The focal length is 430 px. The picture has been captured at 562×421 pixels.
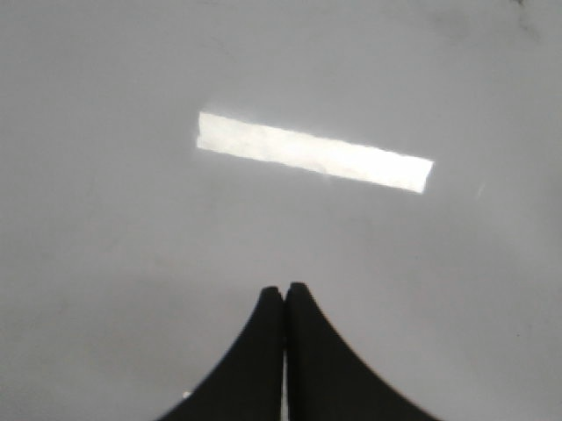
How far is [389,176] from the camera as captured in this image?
0.792ft

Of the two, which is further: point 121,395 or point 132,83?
point 132,83

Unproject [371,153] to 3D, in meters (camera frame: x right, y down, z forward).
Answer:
(0.049, -0.027, 0.245)

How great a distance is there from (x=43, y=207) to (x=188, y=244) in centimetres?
7.3

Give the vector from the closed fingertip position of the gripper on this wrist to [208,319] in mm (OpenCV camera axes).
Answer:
(-38, 26, 91)

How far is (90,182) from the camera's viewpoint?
0.220m

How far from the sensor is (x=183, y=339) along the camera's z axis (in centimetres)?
20.5

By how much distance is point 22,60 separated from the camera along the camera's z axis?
23.3cm

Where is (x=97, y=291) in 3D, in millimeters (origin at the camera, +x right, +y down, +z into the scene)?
(-89, 43, 206)

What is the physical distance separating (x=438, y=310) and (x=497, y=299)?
0.033 meters

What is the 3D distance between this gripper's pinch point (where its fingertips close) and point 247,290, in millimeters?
100

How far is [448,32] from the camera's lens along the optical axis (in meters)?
0.283

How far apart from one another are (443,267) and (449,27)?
161 mm

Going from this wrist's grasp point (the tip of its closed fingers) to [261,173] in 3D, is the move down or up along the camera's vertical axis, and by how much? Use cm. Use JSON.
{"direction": "up", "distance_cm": 4.7}

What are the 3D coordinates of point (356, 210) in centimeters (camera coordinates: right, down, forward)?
(3.9, 0.5, 23.5)

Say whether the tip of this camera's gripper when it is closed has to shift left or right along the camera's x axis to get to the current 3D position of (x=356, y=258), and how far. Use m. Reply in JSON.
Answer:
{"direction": "right", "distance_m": 0.037}

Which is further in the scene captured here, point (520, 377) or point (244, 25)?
point (244, 25)

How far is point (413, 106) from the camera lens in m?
0.261

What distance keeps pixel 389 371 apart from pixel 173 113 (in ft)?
0.578

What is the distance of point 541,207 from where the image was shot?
0.245 meters

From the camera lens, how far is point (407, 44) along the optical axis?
0.277 meters

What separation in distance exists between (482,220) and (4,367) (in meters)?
0.247

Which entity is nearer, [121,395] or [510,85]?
[121,395]

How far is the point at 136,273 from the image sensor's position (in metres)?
0.210

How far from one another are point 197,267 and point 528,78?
23.6 centimetres
